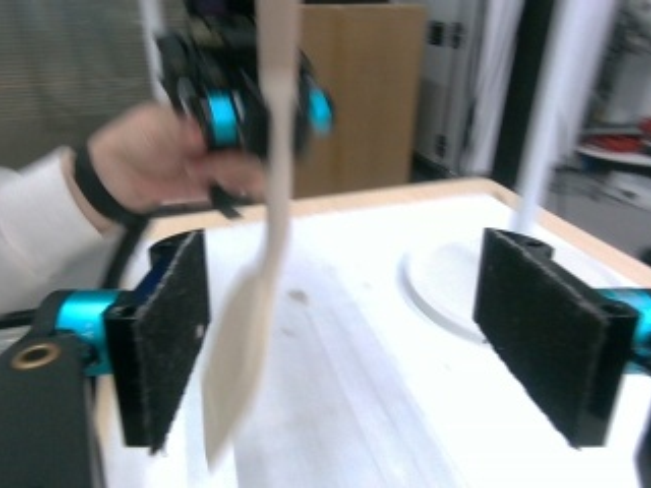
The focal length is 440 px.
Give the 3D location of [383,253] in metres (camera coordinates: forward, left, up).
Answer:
(0.519, -0.066, -0.011)

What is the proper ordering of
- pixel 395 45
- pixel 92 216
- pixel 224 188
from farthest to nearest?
1. pixel 395 45
2. pixel 92 216
3. pixel 224 188

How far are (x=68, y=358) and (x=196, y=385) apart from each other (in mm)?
303

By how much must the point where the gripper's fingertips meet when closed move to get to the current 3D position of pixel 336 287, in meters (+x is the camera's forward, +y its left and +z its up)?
(0.345, -0.009, -0.039)

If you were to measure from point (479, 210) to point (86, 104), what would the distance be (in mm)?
2480

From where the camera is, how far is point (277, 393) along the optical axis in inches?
13.12

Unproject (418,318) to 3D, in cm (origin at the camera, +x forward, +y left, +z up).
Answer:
(41.5, -8.5, -6.9)

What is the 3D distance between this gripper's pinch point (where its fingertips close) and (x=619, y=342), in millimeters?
62

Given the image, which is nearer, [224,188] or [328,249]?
[224,188]

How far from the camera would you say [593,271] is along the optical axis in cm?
46.9

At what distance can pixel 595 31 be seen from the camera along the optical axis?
2.126m

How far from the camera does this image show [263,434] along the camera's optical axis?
302 millimetres

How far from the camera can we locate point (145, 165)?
11.10 inches

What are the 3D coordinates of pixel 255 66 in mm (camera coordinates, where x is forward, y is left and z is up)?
(240, 39, 98)

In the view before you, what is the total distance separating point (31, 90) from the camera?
7.438 ft

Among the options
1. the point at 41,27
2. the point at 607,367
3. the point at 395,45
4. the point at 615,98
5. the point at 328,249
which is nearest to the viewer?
the point at 607,367

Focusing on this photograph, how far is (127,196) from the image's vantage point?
30.1 cm

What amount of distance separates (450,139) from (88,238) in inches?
82.13

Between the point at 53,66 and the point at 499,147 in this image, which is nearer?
the point at 499,147

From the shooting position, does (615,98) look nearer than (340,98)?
No

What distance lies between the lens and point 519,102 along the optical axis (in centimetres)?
131.7

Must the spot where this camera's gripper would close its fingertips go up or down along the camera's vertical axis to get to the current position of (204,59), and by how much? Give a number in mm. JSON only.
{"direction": "up", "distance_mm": 102}

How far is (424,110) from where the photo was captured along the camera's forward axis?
2350 millimetres

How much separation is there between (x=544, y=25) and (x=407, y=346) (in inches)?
48.13

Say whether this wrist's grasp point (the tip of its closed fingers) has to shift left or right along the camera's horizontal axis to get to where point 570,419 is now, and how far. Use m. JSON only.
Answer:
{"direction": "right", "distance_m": 0.039}

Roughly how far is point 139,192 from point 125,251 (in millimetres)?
133

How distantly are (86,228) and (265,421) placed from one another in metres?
0.189
